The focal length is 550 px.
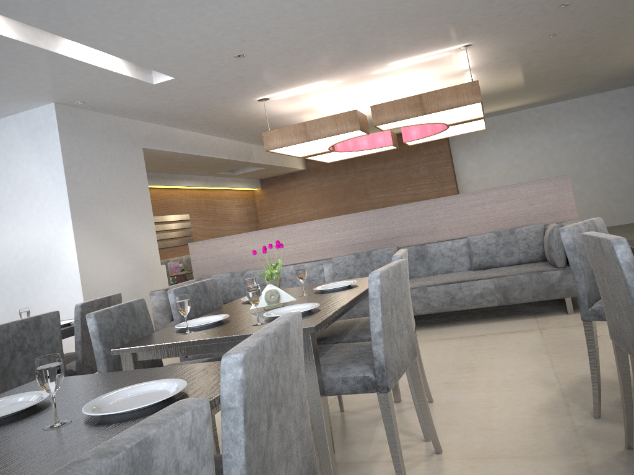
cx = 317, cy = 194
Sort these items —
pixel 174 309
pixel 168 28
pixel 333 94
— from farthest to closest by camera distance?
pixel 333 94 > pixel 168 28 > pixel 174 309

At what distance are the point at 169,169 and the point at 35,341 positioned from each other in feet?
19.5

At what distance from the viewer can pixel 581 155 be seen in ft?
34.2

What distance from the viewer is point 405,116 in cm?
577

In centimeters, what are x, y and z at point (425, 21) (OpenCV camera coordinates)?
(92, -147, 465)

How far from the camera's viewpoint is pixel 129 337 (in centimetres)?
226

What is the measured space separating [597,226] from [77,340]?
258 cm

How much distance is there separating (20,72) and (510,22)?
13.9ft

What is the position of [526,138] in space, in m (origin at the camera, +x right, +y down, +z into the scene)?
(4.10, -1.10, 10.72)

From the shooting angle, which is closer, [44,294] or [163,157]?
[44,294]

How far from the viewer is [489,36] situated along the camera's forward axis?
541 cm

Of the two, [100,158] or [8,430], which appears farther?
[100,158]

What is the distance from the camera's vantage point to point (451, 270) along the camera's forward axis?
4764 millimetres

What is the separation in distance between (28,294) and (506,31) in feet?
17.2

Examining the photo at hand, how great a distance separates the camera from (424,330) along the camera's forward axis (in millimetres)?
4260

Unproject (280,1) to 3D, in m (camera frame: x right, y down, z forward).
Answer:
(-0.25, -1.32, 3.75)

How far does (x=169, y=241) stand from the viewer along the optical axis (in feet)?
28.3

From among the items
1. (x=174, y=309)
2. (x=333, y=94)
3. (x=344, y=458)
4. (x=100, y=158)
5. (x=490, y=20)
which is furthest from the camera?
(x=333, y=94)

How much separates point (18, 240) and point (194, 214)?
436 cm

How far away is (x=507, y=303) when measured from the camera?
405 cm

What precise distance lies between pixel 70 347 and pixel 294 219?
697 cm

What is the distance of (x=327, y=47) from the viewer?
4881 mm
